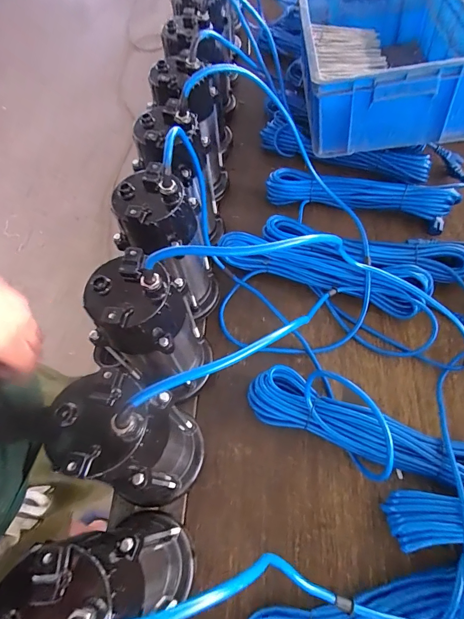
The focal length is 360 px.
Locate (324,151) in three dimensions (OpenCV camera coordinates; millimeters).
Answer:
(184, -310, 684)

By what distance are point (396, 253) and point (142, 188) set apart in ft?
1.371

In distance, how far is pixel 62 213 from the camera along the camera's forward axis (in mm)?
1809

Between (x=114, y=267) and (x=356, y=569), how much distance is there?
45.3cm

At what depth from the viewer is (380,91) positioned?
55.8cm

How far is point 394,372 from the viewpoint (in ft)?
1.730

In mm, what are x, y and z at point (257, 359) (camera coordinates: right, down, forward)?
(43, 79, 560)

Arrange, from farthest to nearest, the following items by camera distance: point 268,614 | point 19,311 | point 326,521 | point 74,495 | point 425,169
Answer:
point 425,169
point 74,495
point 326,521
point 268,614
point 19,311

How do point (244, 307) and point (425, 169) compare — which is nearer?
point (244, 307)

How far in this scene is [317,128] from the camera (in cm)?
66.3

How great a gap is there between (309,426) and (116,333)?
279 millimetres

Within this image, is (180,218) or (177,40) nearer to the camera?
(180,218)

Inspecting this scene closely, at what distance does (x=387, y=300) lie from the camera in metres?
0.551

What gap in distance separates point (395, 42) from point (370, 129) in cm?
37.7

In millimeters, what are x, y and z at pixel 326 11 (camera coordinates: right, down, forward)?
(226, -704, 820)

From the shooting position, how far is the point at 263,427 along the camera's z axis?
514 millimetres

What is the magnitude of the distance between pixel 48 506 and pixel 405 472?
0.457m

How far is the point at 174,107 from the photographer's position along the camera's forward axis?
47.9 centimetres

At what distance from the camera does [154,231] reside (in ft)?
1.349

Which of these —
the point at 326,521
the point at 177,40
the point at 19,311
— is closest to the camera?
the point at 19,311

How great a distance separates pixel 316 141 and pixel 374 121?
0.396 feet

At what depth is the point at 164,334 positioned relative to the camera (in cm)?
37.8
